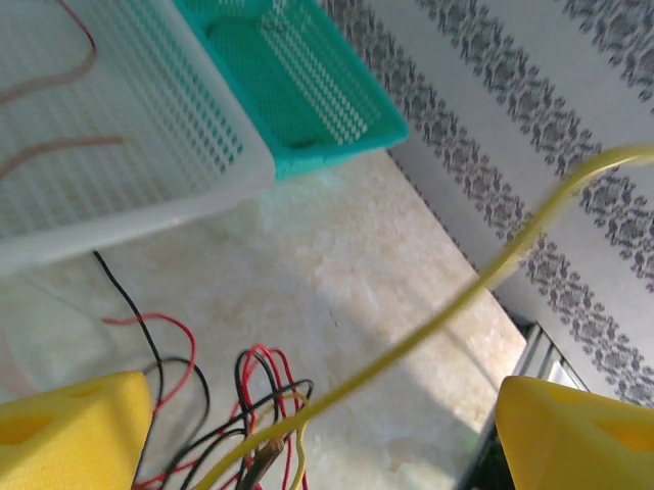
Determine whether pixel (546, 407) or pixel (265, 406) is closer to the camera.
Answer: pixel (546, 407)
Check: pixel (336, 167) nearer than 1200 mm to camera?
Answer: yes
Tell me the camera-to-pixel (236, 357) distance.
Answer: 362 mm
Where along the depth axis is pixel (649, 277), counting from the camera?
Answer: 581 mm
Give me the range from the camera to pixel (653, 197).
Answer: 549 mm
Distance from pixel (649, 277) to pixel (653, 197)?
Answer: 119 mm
